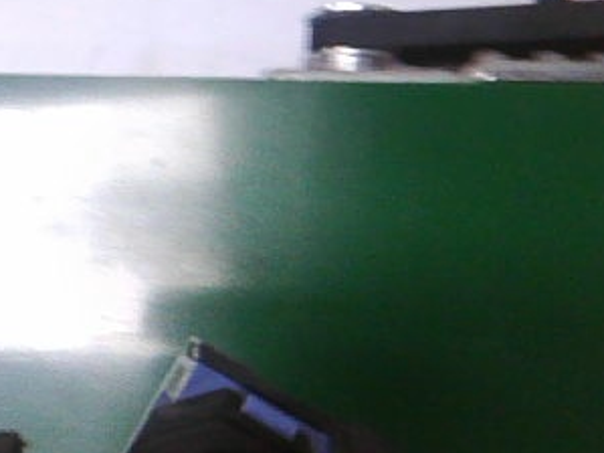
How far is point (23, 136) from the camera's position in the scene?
0.791 feet

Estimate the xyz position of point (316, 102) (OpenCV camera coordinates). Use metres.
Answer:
(0.003, -0.031, 0.247)

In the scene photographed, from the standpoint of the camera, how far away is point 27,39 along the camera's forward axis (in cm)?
31.6

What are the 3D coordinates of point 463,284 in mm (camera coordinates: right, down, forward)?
(39, 14, 247)

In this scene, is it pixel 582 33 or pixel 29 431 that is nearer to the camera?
pixel 29 431

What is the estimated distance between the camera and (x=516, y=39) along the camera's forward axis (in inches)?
10.44

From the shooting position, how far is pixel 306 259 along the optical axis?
245 millimetres

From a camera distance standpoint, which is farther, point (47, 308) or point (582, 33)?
point (582, 33)

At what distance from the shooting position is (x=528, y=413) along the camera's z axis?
0.246 metres

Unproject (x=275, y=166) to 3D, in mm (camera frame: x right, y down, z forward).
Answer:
(-6, -15, 246)

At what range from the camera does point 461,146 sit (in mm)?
250

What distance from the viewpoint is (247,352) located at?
0.242 meters

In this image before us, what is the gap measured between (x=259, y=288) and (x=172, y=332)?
0.078 feet

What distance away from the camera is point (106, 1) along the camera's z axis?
1.047 feet

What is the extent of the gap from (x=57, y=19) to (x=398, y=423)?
170mm

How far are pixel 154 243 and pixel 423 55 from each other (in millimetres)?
92

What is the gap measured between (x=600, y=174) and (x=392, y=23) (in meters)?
0.067

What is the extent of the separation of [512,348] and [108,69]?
155 mm

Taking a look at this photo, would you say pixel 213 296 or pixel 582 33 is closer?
pixel 213 296

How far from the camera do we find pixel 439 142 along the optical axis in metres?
0.249
